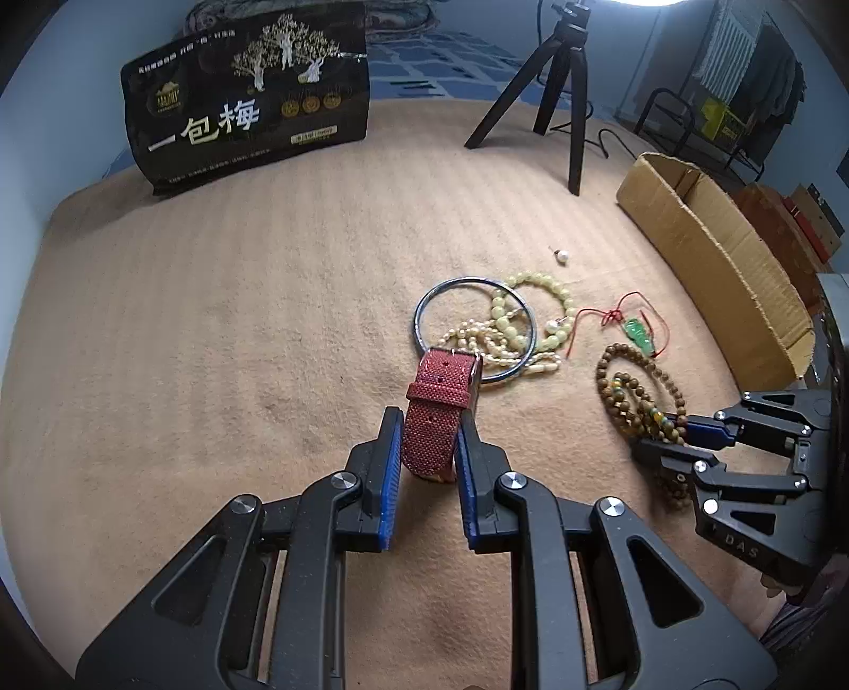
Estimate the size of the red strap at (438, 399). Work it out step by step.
Physical size ~ 4.2 cm
Edges: (422, 476), (448, 352)
Apparent size = sqrt((448 - 422)**2 + (476 - 352)**2) = 127 px
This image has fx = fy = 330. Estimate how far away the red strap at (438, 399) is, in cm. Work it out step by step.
Distance = focal length * physical size / apparent size = 330 * 4.2 / 127 = 10.9 cm
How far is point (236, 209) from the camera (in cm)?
22.0
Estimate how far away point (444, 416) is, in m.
0.101
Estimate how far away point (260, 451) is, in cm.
13.8
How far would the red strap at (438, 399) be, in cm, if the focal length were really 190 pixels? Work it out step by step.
Distance = focal length * physical size / apparent size = 190 * 4.2 / 127 = 6.3 cm
